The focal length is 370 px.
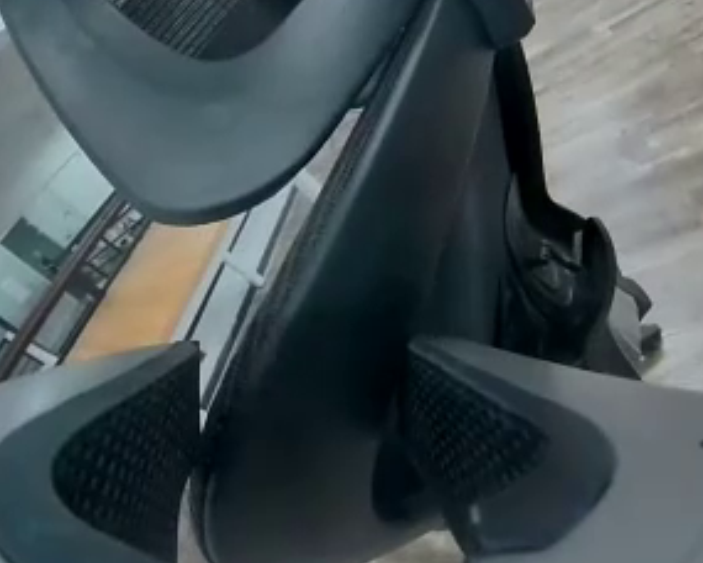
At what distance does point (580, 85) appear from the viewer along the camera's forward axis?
1.383m

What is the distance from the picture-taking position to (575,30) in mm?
1520

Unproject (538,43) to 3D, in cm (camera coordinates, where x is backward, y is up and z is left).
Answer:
(-168.7, 121.7, -108.9)

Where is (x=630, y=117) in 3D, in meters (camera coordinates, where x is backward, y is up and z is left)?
(-1.160, 0.525, -1.063)

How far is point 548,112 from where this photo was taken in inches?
57.25

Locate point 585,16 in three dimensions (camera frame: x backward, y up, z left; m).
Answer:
(-1.503, 1.275, -1.313)

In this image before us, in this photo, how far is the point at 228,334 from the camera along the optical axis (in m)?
2.260

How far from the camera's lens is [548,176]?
1.332 meters

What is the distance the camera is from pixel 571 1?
162.5cm

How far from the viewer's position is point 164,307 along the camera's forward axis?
1026 mm

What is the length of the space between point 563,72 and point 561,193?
2.358 feet

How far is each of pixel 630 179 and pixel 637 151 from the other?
0.377ft

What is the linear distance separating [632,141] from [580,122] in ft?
0.847

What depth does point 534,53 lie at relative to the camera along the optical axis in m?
1.680

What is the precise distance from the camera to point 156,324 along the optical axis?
3.234 ft
